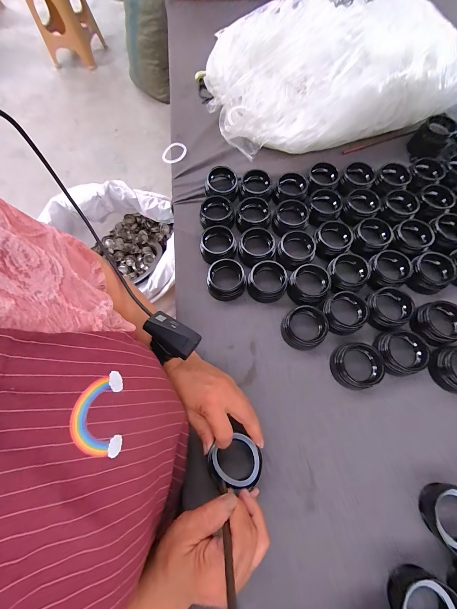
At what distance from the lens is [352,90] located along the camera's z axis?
0.408 meters

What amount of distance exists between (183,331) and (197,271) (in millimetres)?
176

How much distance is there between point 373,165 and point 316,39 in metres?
0.264

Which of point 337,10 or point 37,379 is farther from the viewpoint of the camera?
point 337,10

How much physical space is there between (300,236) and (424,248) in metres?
0.209

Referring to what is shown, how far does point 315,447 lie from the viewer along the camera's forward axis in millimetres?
329

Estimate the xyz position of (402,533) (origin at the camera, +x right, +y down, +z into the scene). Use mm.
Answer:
(214, 281, 291)

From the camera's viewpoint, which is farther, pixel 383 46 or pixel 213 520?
pixel 383 46

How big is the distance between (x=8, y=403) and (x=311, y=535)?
360 mm

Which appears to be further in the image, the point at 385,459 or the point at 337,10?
the point at 337,10

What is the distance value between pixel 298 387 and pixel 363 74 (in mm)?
527

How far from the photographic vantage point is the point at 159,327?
0.964ft

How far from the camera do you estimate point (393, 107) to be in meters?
0.442

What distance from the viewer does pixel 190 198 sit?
48.7 centimetres

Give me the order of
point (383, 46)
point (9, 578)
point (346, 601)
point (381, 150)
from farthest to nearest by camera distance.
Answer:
point (381, 150)
point (383, 46)
point (346, 601)
point (9, 578)

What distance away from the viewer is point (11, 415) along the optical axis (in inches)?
5.93

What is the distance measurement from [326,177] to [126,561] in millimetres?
602

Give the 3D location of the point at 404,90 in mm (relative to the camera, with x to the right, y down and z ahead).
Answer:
(312, -380, 420)

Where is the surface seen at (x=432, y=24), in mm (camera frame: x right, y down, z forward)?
(339, -464, 393)

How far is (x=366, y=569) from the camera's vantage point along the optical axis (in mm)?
280

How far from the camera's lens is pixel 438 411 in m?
0.342

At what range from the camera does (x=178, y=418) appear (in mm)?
271

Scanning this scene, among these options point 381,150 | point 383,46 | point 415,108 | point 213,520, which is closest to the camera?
point 213,520
